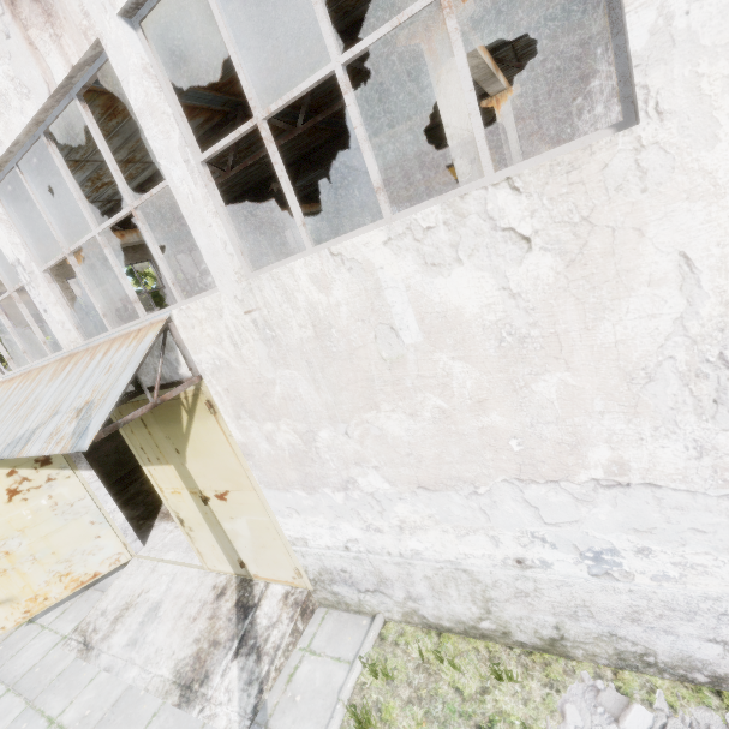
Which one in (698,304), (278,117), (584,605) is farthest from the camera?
(278,117)

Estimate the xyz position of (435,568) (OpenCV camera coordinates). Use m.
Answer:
(0.91, 2.62, 4.95)

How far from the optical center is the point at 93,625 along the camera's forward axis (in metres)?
8.13

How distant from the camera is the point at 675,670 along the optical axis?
4.03 meters

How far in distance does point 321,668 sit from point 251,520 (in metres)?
2.33

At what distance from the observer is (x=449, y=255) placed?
10.6 ft

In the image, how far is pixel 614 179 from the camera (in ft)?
8.37

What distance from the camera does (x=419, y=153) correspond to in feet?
96.0

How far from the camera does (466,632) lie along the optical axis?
5.22 metres

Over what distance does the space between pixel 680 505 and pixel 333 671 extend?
4985mm

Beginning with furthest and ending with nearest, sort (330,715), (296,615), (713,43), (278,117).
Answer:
1. (278,117)
2. (296,615)
3. (330,715)
4. (713,43)

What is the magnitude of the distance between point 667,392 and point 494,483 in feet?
5.82

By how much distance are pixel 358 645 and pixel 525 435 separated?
4.38 m

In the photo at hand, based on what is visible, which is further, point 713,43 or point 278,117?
point 278,117

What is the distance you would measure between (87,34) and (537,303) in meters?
5.06

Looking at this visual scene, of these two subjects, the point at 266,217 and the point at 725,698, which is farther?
the point at 266,217

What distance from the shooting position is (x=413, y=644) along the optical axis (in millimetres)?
5213

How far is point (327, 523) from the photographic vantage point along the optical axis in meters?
5.53

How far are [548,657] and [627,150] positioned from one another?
5469 mm

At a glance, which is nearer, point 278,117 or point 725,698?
point 725,698

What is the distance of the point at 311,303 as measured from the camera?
13.2ft

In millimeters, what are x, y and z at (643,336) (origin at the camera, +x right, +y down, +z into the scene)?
(2100, -210, 2869)

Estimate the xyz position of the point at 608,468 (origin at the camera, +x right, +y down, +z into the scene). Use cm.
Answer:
(218, 93, 342)
